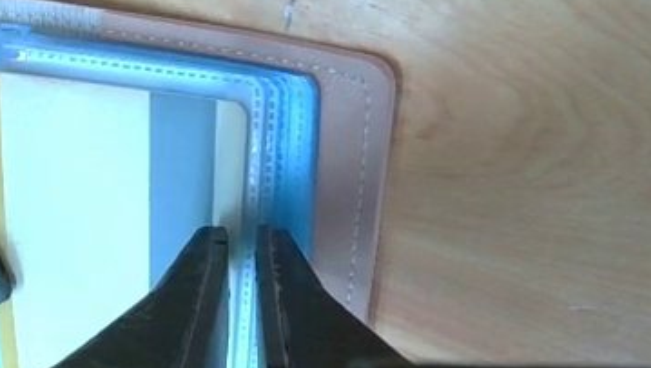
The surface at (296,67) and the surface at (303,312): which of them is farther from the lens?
The surface at (296,67)

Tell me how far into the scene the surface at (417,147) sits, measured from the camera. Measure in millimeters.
137 mm

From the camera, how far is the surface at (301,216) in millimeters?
148 mm

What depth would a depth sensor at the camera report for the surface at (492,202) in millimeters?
136 mm

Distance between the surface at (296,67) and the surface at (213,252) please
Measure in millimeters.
37 mm

